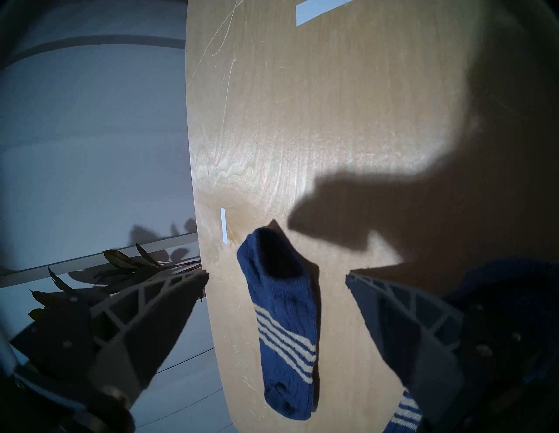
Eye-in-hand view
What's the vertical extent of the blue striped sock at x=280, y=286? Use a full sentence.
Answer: As it sits, the blue striped sock at x=280, y=286 is 2.7 cm tall.
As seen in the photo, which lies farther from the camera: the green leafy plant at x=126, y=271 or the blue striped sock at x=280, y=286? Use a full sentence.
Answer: For the green leafy plant at x=126, y=271 versus the blue striped sock at x=280, y=286, the deeper object is the green leafy plant.
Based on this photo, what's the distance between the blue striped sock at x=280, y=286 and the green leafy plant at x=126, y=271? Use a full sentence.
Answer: Measured point to point, the blue striped sock at x=280, y=286 and the green leafy plant at x=126, y=271 are 147.8 cm apart.
